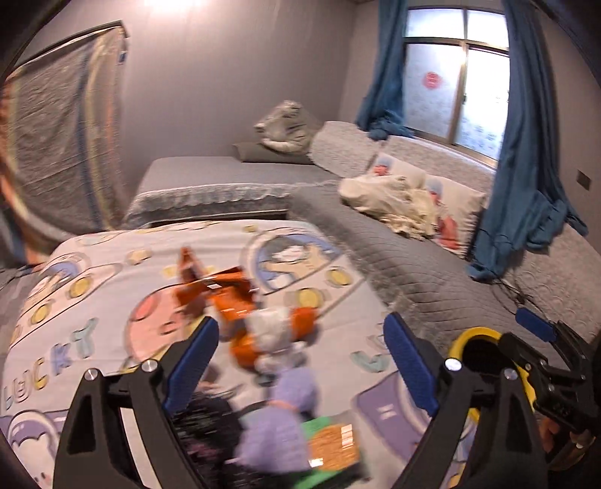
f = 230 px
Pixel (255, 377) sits 24.7cm from the camera.
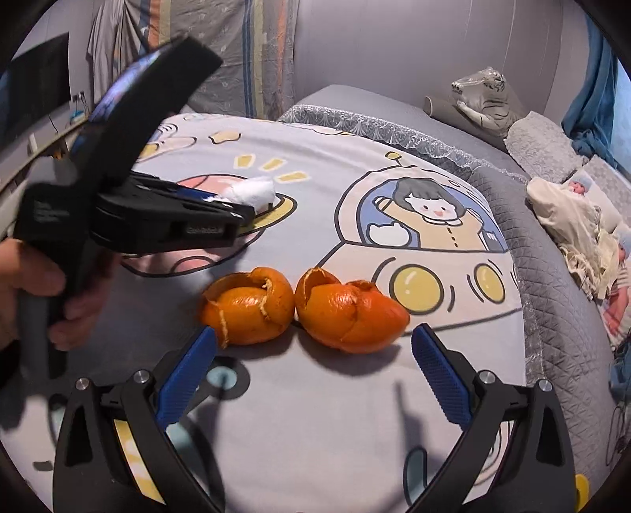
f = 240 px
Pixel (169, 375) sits 6.6cm from the camera.
